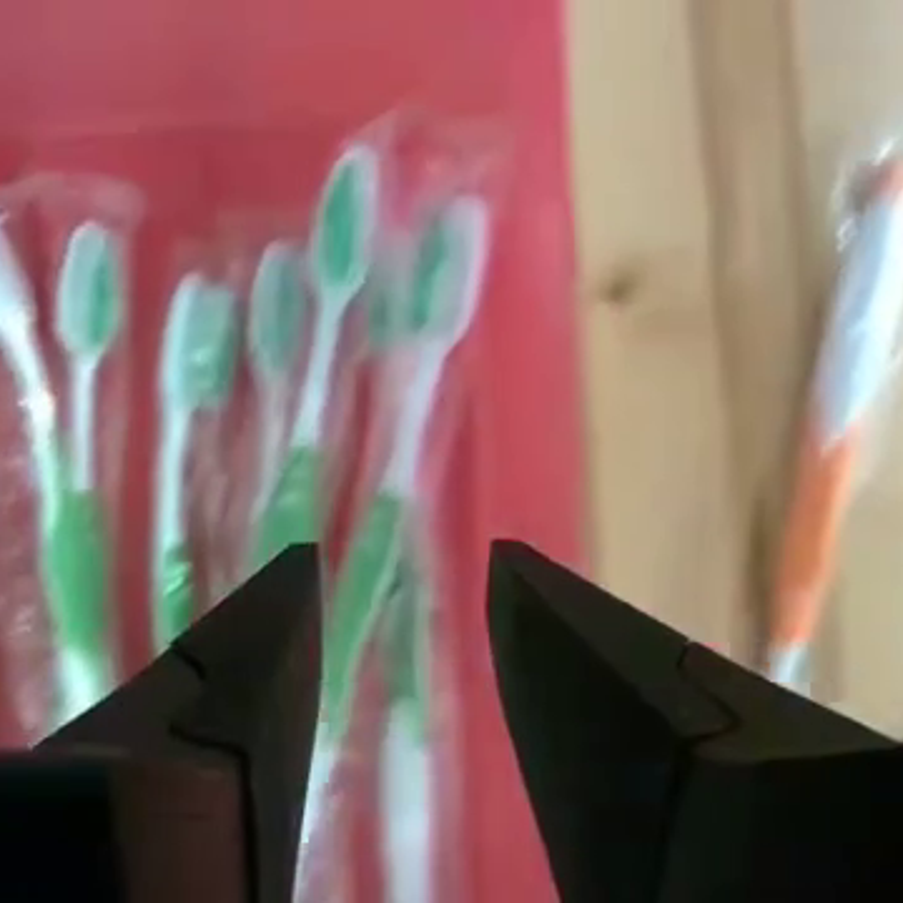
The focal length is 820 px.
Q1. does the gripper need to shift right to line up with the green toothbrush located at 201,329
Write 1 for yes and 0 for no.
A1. 0

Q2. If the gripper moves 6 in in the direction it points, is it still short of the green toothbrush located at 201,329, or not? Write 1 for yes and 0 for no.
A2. 0

